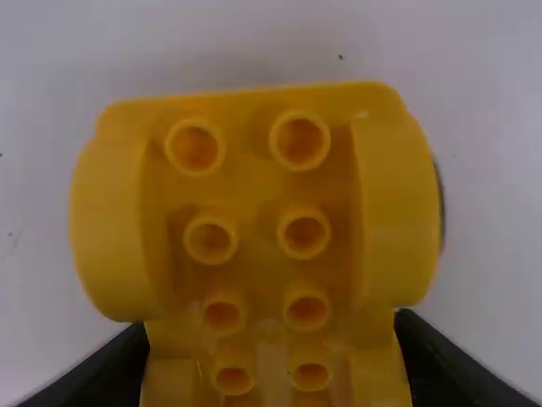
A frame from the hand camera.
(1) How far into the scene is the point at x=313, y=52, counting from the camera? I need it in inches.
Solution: It's about 3 inches away.
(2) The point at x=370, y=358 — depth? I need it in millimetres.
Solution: Roughly 74 millimetres.
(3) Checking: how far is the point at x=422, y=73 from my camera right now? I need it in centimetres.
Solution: Somewhere near 8 centimetres.
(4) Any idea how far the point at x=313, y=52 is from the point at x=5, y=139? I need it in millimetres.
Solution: 82 millimetres
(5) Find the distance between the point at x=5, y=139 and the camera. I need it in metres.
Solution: 0.09 metres.
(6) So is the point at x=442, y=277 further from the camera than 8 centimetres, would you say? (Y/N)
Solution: Y
